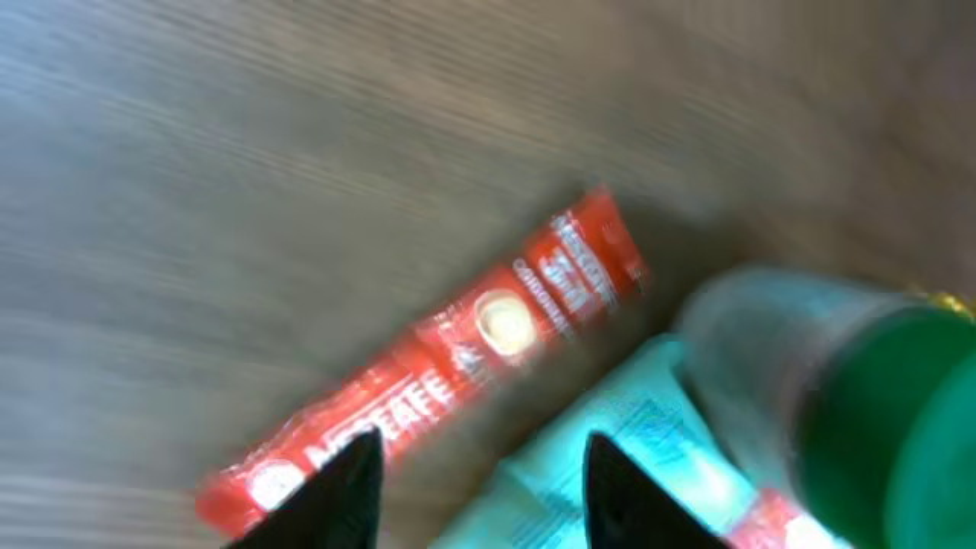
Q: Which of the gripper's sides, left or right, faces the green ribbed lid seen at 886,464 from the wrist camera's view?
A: right
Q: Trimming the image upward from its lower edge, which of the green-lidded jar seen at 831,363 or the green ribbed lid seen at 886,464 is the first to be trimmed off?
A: the green ribbed lid
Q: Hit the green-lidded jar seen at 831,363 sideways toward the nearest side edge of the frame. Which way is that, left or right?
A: right
